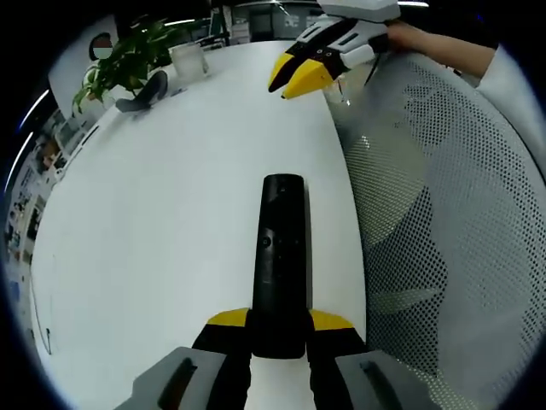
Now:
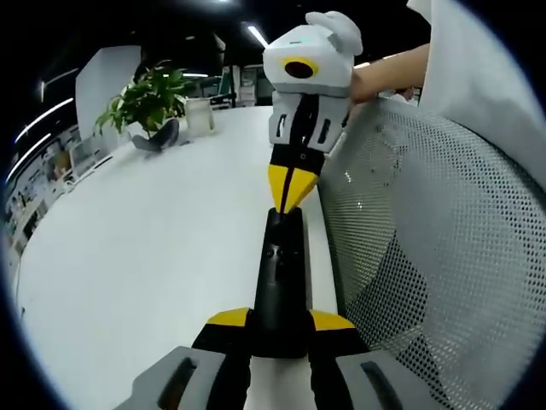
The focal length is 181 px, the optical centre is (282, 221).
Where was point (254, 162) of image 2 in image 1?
[255, 108]
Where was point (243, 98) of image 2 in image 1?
[237, 35]
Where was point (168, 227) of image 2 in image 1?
[169, 203]
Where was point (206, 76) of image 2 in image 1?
[193, 20]
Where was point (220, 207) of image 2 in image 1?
[225, 171]
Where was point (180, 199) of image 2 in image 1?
[177, 164]
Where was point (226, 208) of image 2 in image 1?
[232, 172]
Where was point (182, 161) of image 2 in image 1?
[175, 116]
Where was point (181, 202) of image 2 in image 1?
[179, 168]
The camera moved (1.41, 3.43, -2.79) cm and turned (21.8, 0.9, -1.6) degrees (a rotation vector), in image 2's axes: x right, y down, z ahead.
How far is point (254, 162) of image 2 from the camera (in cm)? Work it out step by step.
In image 1: (255, 108)
Lens distortion: too large to triangulate
Depth ≈ 33.1 cm
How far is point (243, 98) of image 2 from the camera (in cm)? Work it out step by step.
In image 1: (237, 35)
Lens distortion: too large to triangulate
Depth ≈ 470.3 cm
